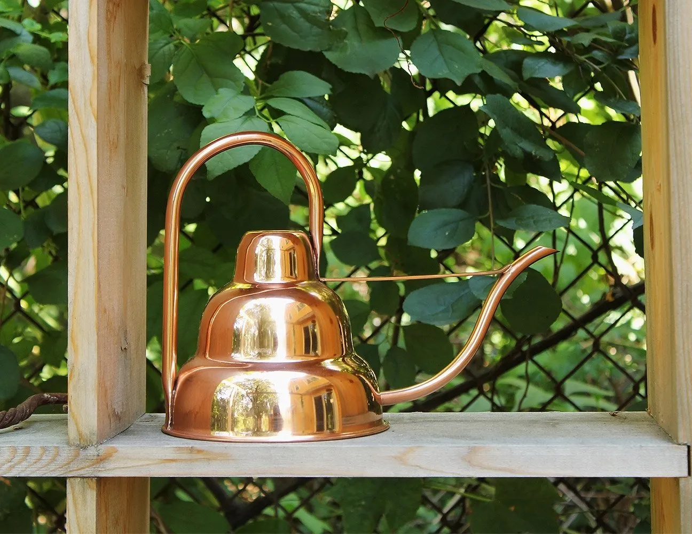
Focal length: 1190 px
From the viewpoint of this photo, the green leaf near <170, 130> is 106.2 cm away.
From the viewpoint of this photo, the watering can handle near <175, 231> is 92.0 cm away.
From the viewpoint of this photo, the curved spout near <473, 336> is 91.5 cm away.
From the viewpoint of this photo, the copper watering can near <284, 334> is 87.7 cm away.
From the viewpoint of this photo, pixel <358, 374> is 89.5 cm away.
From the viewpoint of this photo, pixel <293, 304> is 88.5 cm away.
